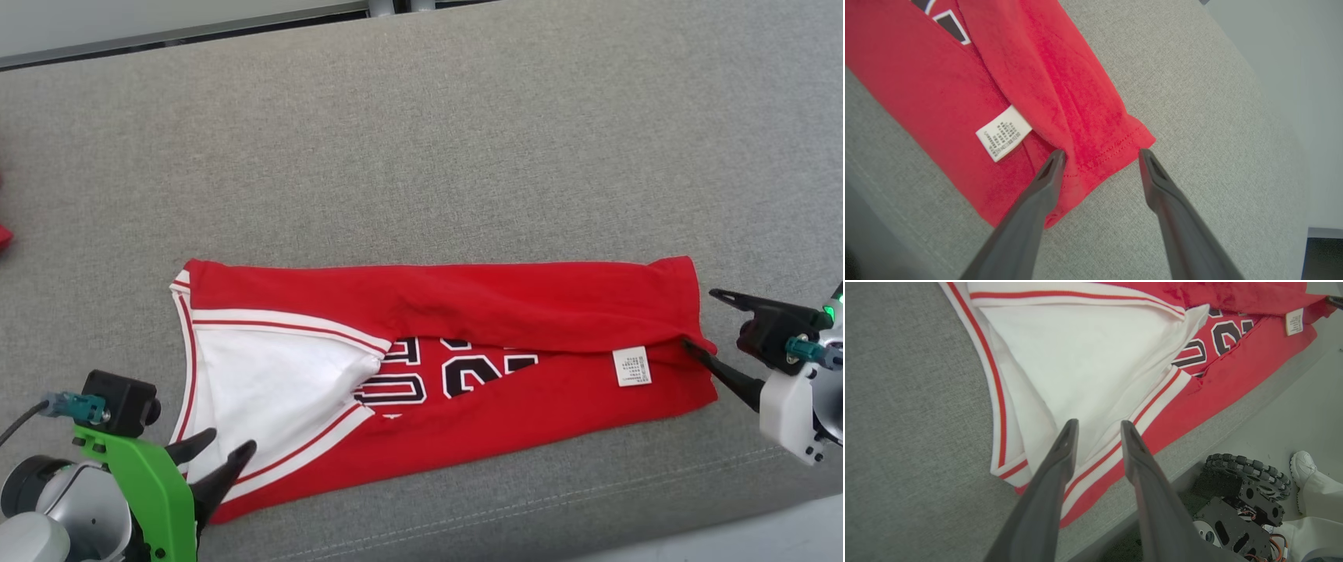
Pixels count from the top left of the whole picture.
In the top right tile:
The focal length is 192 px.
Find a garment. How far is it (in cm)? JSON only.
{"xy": [1063, 78], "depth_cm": 14.6}
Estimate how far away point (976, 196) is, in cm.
12.1
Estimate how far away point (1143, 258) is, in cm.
15.3
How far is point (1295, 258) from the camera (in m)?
0.23
